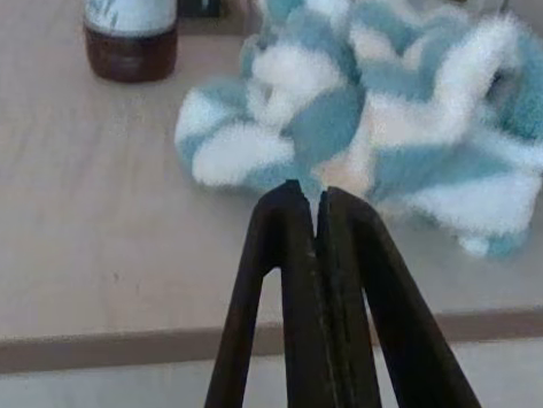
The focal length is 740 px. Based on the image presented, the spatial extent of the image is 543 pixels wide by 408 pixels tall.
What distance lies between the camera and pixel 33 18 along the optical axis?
62.1cm

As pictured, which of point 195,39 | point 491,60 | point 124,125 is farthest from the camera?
point 195,39

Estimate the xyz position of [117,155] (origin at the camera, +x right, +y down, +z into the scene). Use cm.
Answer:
(-9.2, -2.8, 44.2)

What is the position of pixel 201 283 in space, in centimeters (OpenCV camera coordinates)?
(-3.3, 3.8, 34.8)

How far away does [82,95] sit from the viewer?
0.51 meters

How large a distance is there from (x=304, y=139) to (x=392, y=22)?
0.294ft

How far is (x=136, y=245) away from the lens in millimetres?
370

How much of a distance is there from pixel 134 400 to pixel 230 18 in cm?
40.6

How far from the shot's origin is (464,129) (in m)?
0.32

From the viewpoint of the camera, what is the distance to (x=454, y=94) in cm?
31.7

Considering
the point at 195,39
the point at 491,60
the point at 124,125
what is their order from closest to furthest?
the point at 491,60, the point at 124,125, the point at 195,39

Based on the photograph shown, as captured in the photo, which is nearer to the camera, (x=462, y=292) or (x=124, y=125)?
(x=462, y=292)

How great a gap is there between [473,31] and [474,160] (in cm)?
6.1

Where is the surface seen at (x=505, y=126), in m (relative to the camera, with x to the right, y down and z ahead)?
(0.114, -0.037, 0.366)

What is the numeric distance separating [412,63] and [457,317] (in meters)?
0.12

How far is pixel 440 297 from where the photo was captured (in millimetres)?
351

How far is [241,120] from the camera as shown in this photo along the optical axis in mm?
402

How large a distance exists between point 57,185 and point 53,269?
75 millimetres

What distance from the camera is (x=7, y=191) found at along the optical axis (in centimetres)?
40.4

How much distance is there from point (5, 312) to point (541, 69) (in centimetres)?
26.2

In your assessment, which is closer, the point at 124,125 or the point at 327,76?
the point at 327,76

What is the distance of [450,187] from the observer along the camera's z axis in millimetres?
339
